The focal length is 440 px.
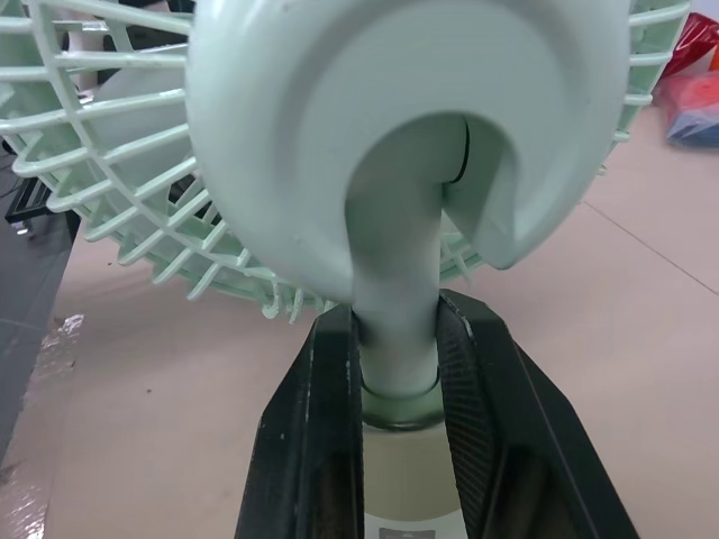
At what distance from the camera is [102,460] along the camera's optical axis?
21.3 cm

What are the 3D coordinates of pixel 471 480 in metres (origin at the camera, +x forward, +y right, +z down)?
(0.069, 0.017, 0.033)

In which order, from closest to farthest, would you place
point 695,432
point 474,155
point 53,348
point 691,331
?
1. point 474,155
2. point 695,432
3. point 691,331
4. point 53,348

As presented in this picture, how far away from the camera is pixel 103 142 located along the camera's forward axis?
0.076 metres

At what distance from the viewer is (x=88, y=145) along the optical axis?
7.3cm

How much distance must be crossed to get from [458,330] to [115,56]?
2.78 inches

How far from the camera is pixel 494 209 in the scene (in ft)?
0.200

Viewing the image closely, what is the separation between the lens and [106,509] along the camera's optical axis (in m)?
0.195

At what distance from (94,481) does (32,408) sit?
0.074m

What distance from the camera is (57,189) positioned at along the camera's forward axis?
0.258 ft

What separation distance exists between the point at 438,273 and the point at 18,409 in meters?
0.276

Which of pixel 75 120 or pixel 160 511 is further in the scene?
pixel 160 511

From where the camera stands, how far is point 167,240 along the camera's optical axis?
0.085 meters

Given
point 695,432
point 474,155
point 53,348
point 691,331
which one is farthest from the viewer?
point 53,348

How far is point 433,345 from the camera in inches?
3.71

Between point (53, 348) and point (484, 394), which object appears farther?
point (53, 348)

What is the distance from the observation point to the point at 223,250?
0.087 metres

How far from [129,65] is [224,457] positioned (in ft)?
0.601

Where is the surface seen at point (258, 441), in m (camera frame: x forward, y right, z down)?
(0.063, -0.015, 0.024)

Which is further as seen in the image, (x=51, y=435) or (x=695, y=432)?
(x=51, y=435)

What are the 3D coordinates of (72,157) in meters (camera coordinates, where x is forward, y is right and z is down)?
(0.074, -0.049, -0.019)

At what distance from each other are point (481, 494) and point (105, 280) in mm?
336
